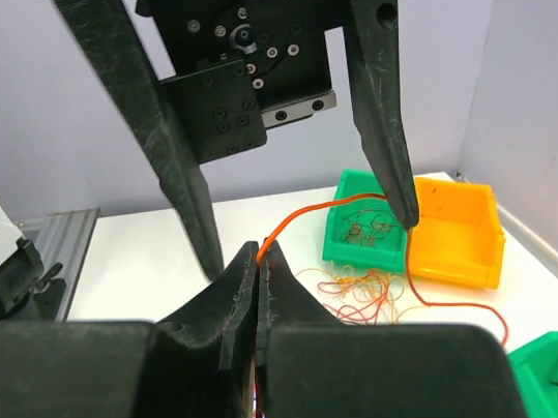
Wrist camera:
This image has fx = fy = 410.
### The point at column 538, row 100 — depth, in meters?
approximately 0.641 meters

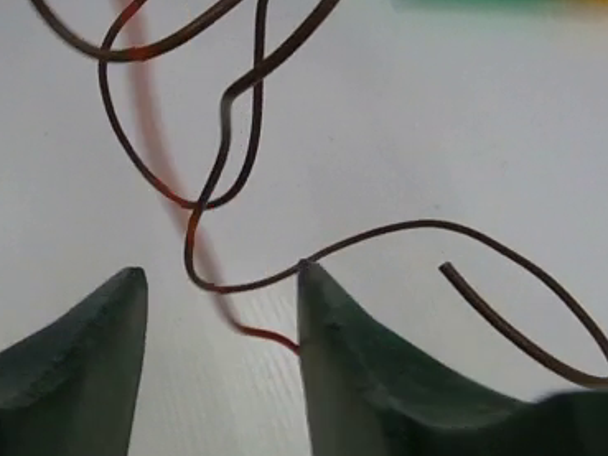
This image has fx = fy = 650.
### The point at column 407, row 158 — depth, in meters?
approximately 0.399 meters

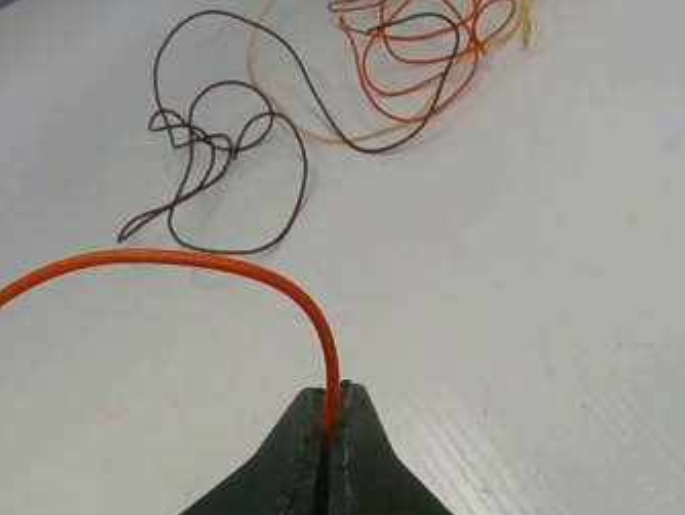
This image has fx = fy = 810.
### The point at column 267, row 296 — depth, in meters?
approximately 0.349 meters

